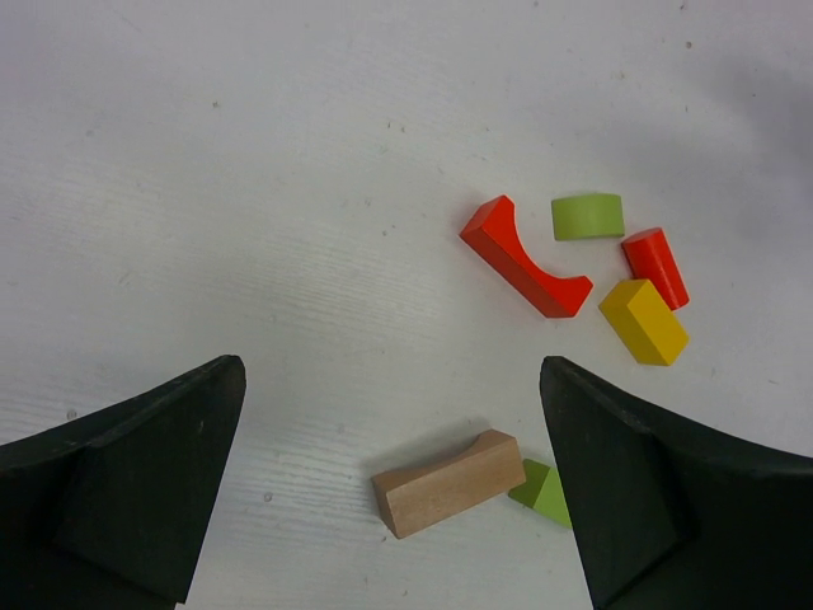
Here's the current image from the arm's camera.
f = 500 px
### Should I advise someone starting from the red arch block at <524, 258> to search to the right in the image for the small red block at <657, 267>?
yes

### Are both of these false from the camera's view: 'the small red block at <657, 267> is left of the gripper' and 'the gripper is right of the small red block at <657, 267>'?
yes

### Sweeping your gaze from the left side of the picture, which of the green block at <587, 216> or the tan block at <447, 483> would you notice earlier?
the tan block

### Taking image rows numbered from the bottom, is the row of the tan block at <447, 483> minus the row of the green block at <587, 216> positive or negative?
negative

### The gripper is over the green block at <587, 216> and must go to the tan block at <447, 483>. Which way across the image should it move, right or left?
left

